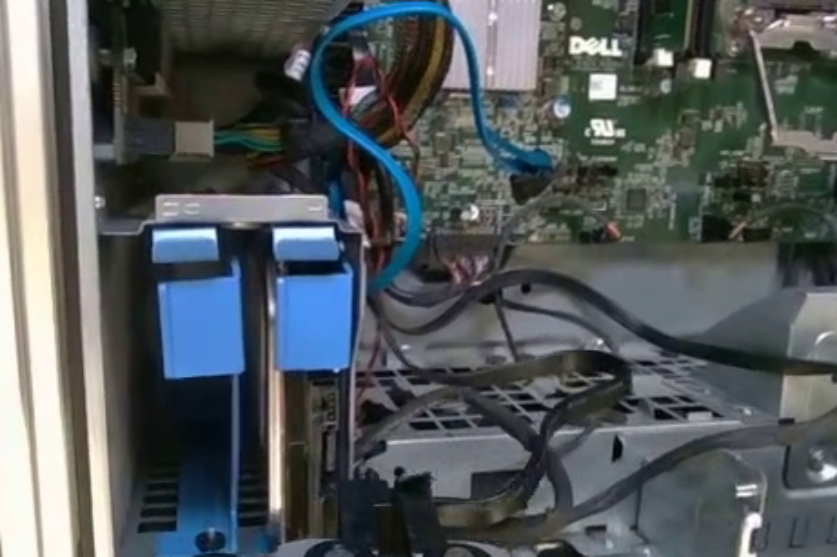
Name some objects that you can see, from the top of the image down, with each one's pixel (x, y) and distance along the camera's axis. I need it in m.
1. black cable: [289, 173], 0.277 m
2. black cable: [382, 184], 0.260 m
3. black cable: [549, 200], 0.339 m
4. black cable: [345, 381], 0.203 m

